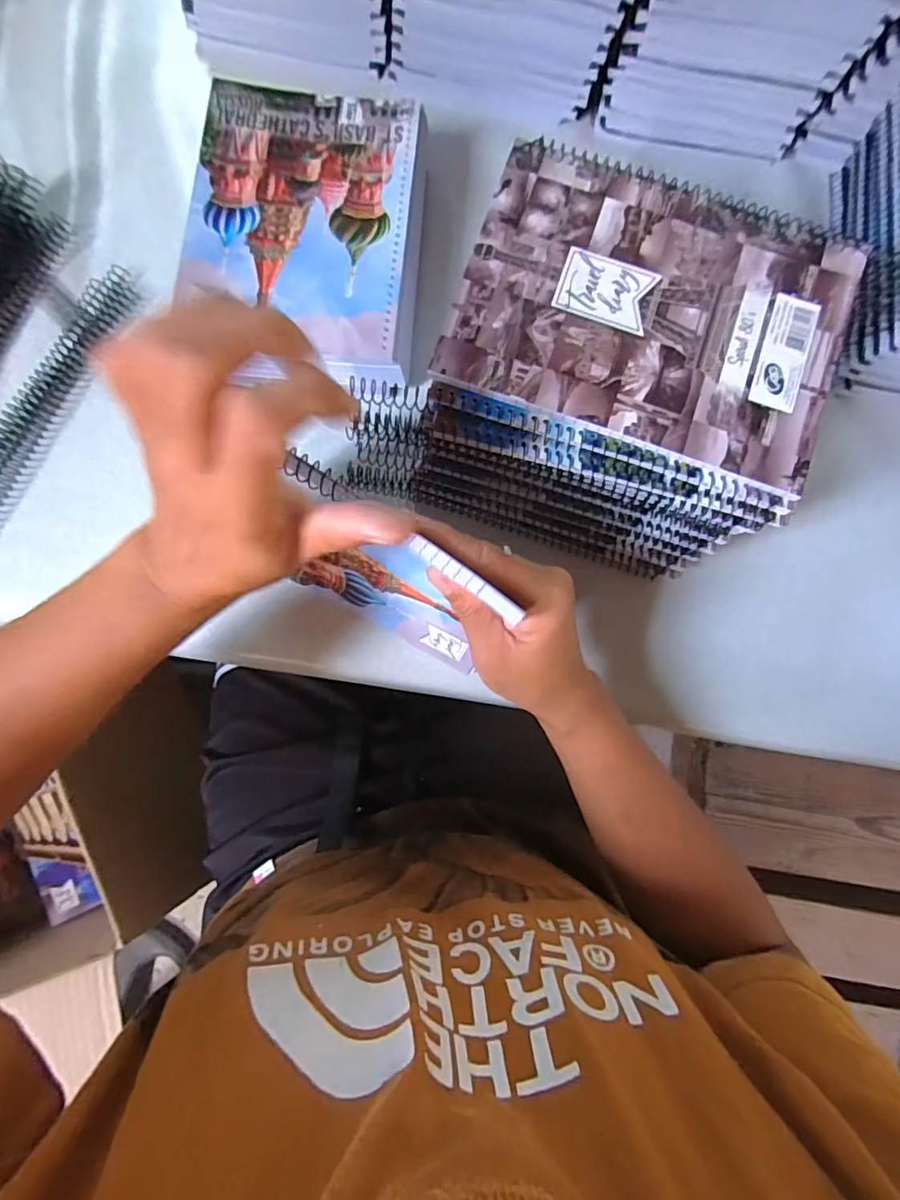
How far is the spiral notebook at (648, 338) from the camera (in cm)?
27.3
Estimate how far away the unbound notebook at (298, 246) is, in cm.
37.6
